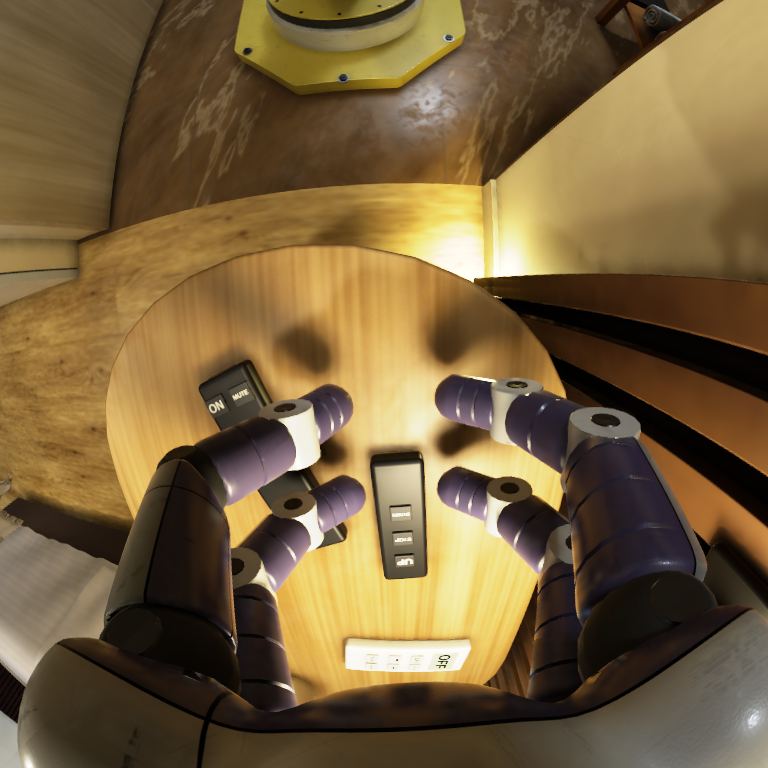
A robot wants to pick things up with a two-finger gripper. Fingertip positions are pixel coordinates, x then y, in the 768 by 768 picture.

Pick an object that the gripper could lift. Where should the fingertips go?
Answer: [[363, 520], [439, 514]]

